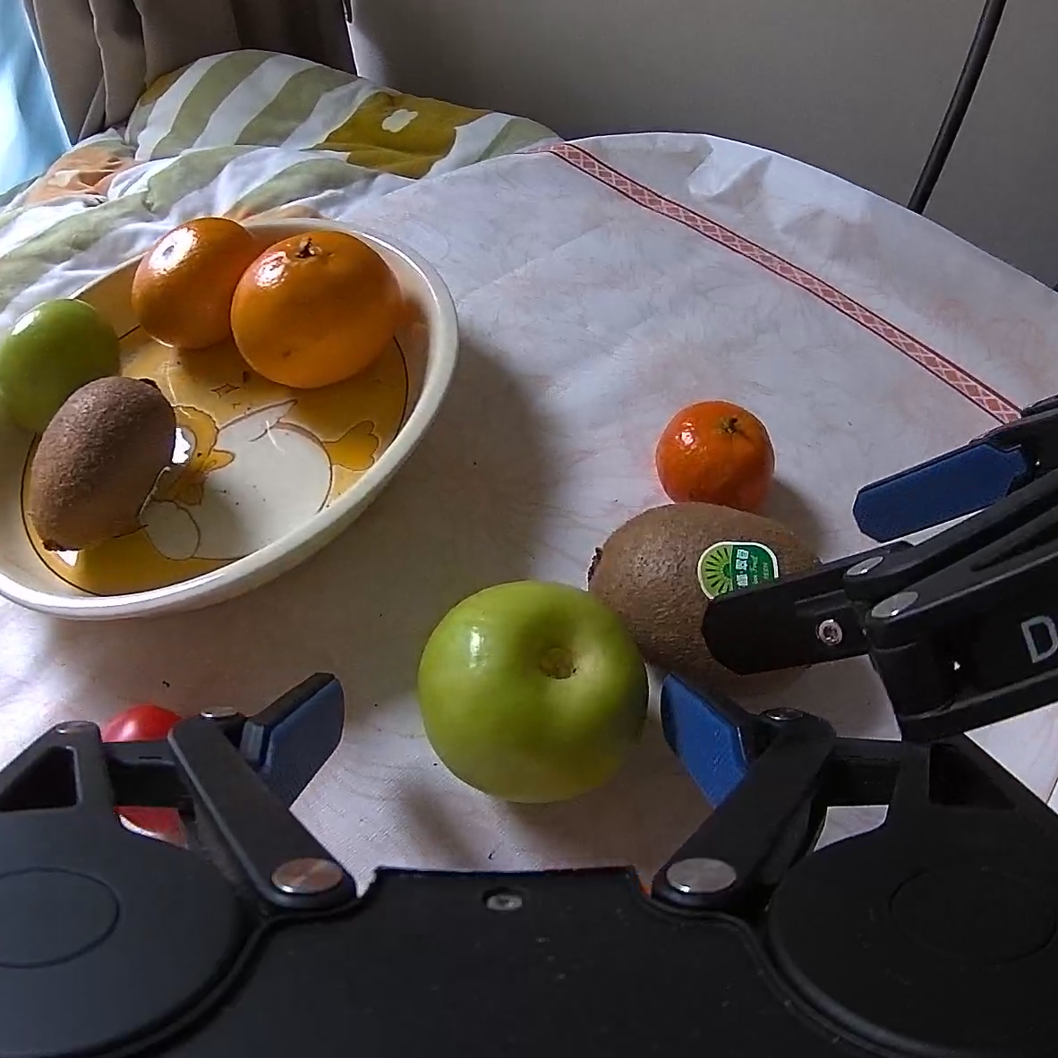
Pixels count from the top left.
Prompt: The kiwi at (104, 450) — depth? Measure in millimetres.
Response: Roughly 175 mm.

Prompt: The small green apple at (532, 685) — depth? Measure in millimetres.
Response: Roughly 133 mm.

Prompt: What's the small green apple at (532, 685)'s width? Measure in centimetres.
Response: Approximately 4.9 cm.

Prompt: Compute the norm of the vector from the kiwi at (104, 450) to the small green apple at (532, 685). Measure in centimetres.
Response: About 14.4 cm apart.

